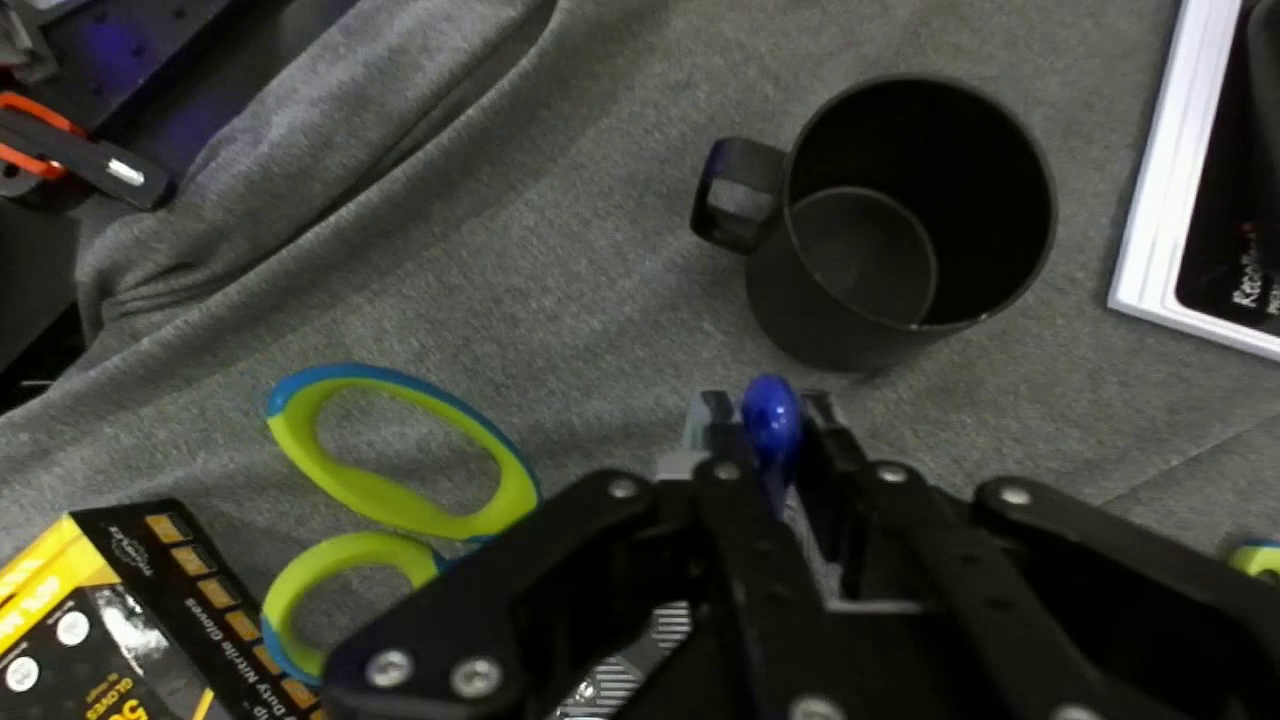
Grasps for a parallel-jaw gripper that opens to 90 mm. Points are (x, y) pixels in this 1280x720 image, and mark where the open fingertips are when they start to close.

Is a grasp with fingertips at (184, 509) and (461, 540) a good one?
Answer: No

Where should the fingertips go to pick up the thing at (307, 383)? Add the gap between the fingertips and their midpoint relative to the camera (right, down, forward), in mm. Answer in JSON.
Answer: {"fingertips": [[259, 405], [388, 652]], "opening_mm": 83, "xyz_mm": [-93, 47, 215]}

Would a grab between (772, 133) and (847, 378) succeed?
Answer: Yes

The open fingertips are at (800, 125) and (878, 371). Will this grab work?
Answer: Yes

